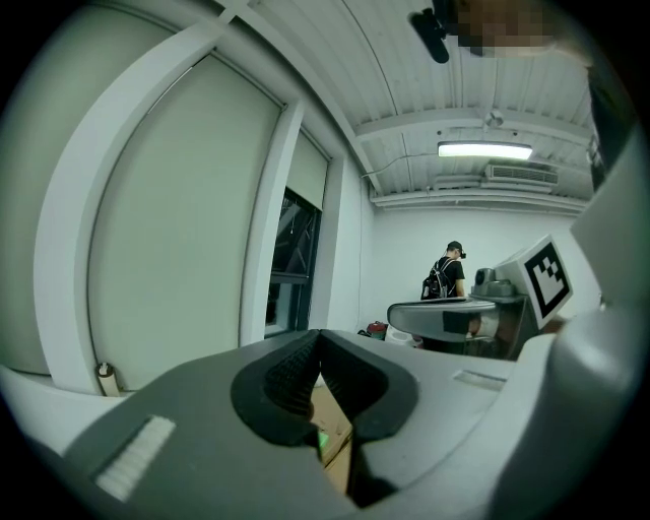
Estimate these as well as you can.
the point at (363, 238) camera depth: 2.2 m.
greater camera distance (the point at (294, 318), the point at (262, 135)): The point at (294, 318).
the point at (341, 177) or the point at (398, 210) in front: The point at (341, 177).
the point at (413, 205) depth estimate: 2.4 m.
the point at (341, 177) → the point at (262, 135) length: 1.0 m.
the point at (380, 221) camera range: 2.7 m.
